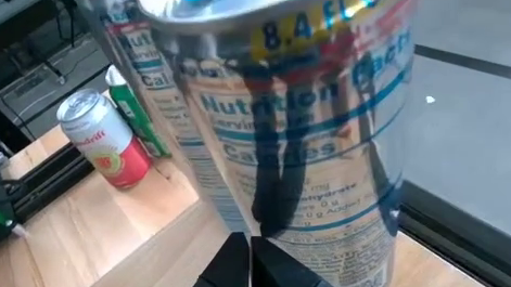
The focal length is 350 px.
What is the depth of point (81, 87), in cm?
269.6
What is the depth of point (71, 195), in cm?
50.0
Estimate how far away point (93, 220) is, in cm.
45.4
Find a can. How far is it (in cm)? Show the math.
Location: (97, 129)
Opposite edges: (71, 95), (136, 184)
Size in the image = √((136 − 71)² + (184 − 95)²) = 110 px
Actual size ≈ 13.3 cm
Distance = focal length × actual size ÷ size in the image = 350 × 13.3 ÷ 110 = 42.3 cm
